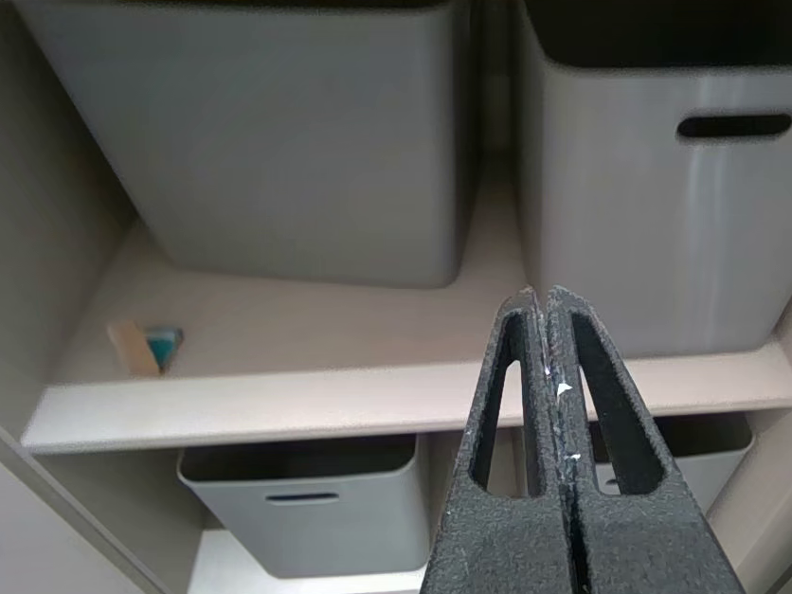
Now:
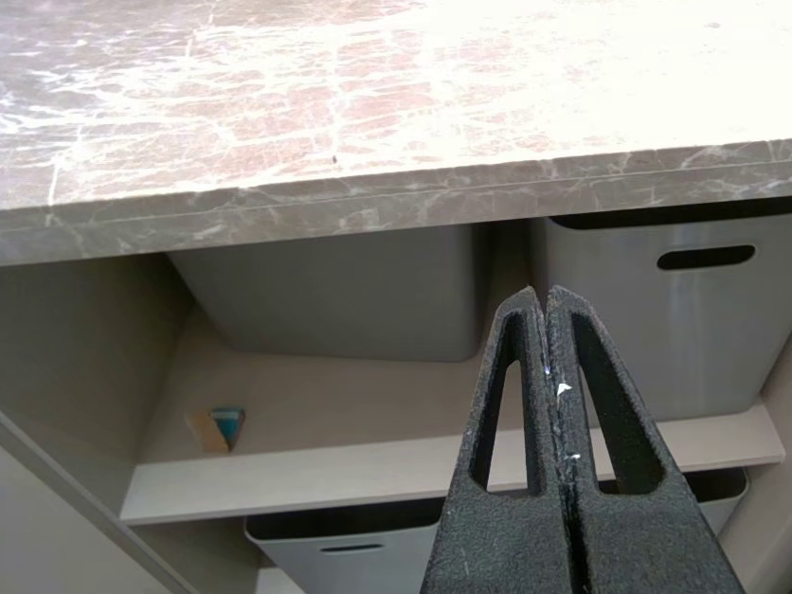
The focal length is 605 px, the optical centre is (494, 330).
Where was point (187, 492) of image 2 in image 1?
[105, 417]
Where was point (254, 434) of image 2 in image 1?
[192, 357]
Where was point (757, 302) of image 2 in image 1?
[788, 197]
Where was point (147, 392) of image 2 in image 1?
[67, 305]
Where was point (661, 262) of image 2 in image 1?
[682, 129]
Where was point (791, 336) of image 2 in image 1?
out of view
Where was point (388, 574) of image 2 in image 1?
[345, 531]
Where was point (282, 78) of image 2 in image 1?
out of view
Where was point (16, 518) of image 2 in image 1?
out of view
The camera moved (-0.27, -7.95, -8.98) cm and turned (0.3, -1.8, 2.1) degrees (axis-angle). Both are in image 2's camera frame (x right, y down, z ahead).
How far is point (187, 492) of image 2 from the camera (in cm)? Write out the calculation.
In image 1: (105, 417)
Lens distortion: small
Corrected for the turn = (105, 417) rotated by (-0.3, 1.8, -2.1) degrees = (134, 432)
Shift in y = 432 - 492 = -60 px
Pixels from centre = 432 - 330 = 102 px
Depth = (focal length × move down - pixels from centre × move ahead) / shift = (605 × (-7.95) - 102 × (-8.98)) / (-60) = (-4809.75 - (-915.96)) / (-60) = -3893.79 / (-60) = 64.9 cm
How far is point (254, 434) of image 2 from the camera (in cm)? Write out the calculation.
In image 1: (192, 357)
Lens distortion: small
Corrected for the turn = (192, 357) rotated by (-0.3, 1.8, -2.1) degrees = (217, 370)
Shift in y = 370 - 434 = -64 px
Pixels from centre = 370 - 330 = 40 px
Depth = (focal length × move down - pixels from centre × move ahead) / shift = (605 × (-7.95) - 40 × (-8.98)) / (-64) = (-4809.75 - (-359.2)) / (-64) = -4450.55 / (-64) = 69.5 cm
